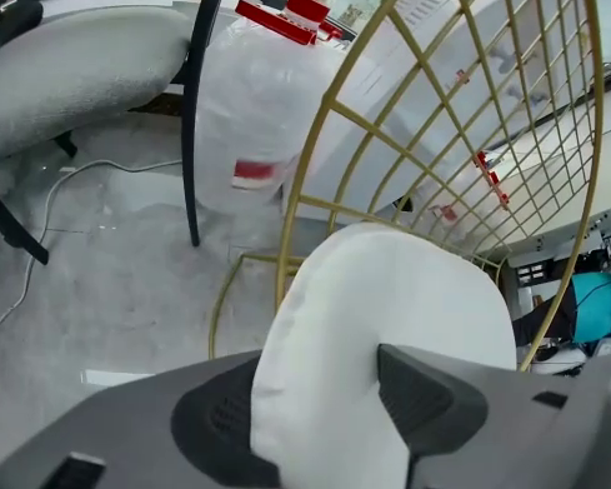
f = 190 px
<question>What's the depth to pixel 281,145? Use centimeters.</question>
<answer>It's about 32.4cm away.</answer>
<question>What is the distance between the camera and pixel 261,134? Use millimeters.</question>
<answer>Looks like 291mm.</answer>
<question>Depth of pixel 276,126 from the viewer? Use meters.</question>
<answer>0.283m or so.</answer>
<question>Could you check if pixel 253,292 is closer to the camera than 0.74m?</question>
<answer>Yes.</answer>
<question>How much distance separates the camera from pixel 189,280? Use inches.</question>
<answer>17.5in.</answer>
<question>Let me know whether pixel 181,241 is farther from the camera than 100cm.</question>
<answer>No.</answer>
